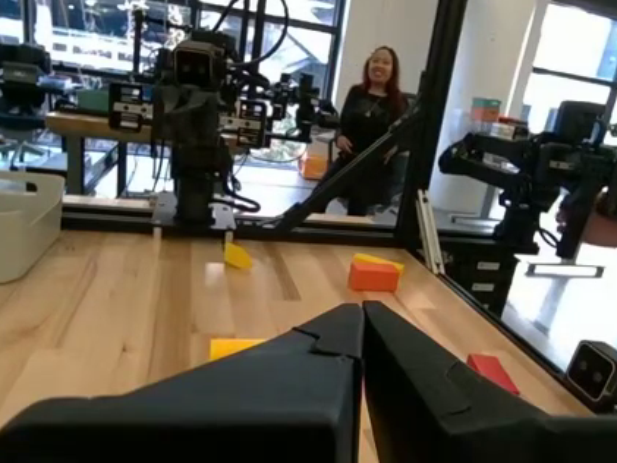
Operator: I need to know if the surface at column 414, row 195 is closer than 2000 mm to the camera. Format: JSON
Robot: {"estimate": true}
Operator: Camera distance of the surface at column 515, row 5 in millimeters? Format: JSON
Robot: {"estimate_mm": 3866}
Operator: Need depth of the surface at column 459, row 331 from the camera. (in millimeters) Format: JSON
Robot: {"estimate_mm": 561}
